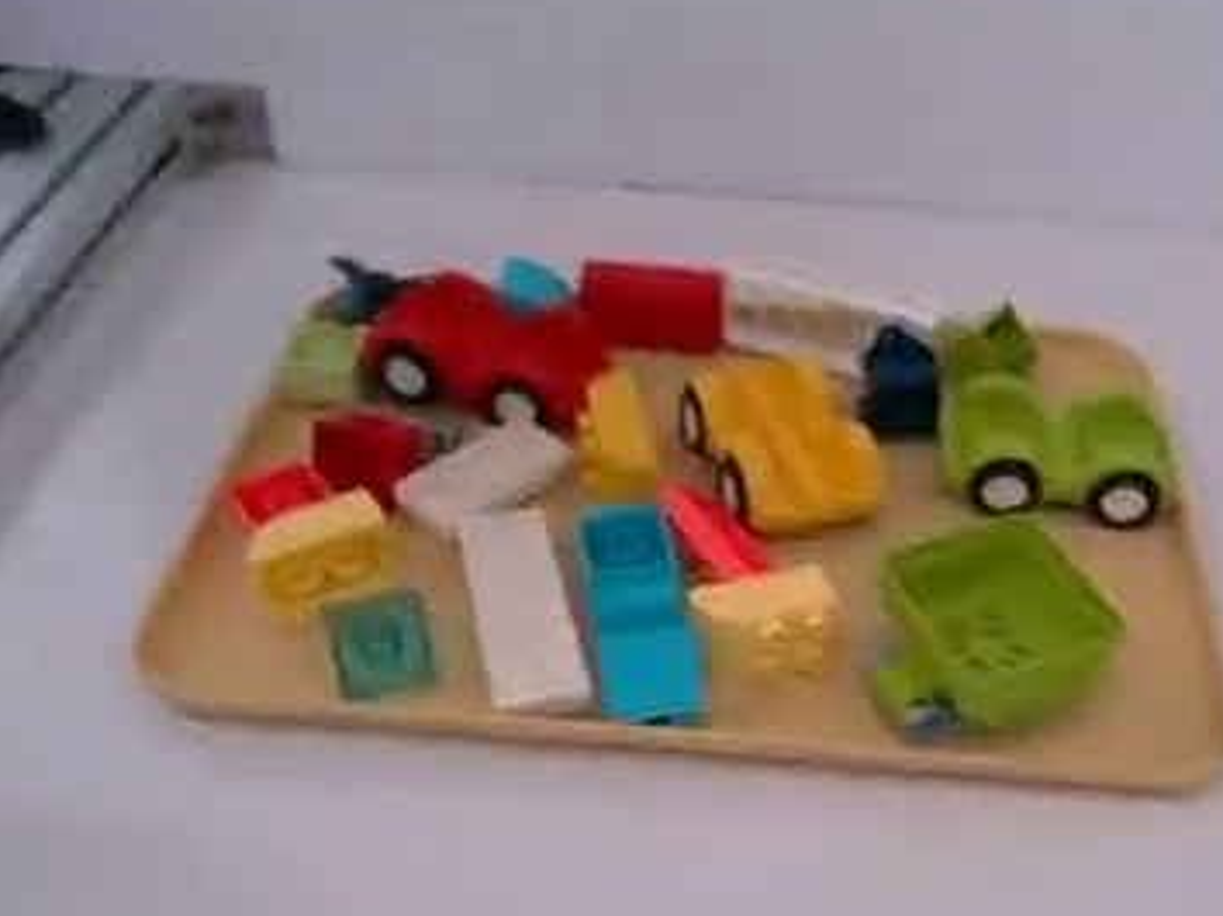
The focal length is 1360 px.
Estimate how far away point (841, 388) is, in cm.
60.5
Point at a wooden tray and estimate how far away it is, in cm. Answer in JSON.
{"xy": [1155, 734], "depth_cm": 46.9}
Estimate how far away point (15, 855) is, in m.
0.41
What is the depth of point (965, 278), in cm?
68.8
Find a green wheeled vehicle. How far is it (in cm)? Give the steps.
Pixel: (1017, 458)
Edge pixels: (940, 437), (1173, 464)
Apparent size = √((1173 − 940)² + (464 − 437)²) = 235 px
Real size ≈ 9.3 cm
Distance = focal length × real size ÷ apparent size = 1360 × 9.3 ÷ 235 = 53.8 cm
